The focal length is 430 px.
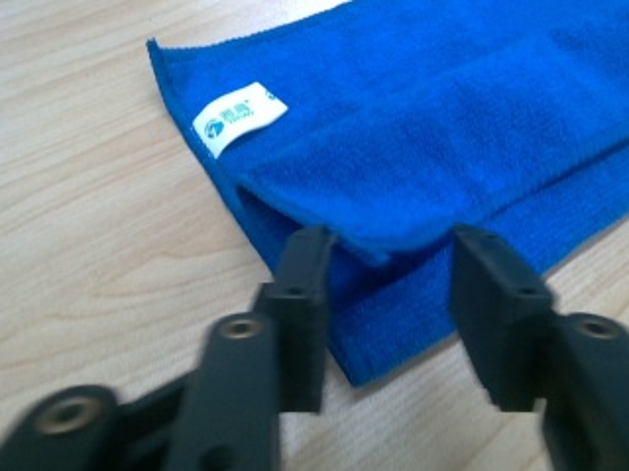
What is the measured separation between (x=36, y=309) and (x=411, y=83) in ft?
0.513

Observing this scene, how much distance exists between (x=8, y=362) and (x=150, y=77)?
0.119 meters

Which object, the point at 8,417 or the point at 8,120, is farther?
the point at 8,120

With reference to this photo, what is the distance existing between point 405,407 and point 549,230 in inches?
2.86

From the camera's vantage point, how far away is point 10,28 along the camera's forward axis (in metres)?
0.203

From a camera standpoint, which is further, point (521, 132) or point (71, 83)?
point (71, 83)

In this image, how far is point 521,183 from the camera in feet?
0.469

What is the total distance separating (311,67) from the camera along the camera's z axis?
183 millimetres

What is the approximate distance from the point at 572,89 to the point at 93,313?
0.194m

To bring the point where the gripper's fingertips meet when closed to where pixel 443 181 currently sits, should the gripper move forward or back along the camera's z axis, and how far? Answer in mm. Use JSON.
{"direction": "forward", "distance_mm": 31}

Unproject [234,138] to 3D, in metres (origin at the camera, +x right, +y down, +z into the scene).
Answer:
(-0.030, -0.037, 0.163)

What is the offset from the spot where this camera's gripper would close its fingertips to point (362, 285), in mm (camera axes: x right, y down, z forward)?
(-5, 6, 2)

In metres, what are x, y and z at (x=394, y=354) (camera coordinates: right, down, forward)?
(0.020, 0.030, 0.105)

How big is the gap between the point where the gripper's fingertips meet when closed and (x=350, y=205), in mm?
30

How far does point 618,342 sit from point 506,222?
78 mm

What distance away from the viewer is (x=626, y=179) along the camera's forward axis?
0.149 meters

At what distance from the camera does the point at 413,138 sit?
0.152 m

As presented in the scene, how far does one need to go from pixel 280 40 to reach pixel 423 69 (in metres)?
0.066

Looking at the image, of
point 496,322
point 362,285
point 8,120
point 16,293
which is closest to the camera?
point 496,322

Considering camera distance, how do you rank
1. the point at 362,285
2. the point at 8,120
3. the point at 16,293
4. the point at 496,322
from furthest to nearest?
the point at 8,120 > the point at 16,293 > the point at 362,285 > the point at 496,322

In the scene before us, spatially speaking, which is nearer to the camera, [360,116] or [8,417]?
[8,417]

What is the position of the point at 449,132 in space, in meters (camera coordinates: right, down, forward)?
(0.050, -0.038, 0.154)

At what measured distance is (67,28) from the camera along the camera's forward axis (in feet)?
0.666

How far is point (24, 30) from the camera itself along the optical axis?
0.202 metres

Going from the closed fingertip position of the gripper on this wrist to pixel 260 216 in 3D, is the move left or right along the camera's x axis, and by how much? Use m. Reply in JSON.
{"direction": "left", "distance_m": 0.035}

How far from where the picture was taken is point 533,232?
0.132 meters

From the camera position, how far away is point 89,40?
0.651 feet
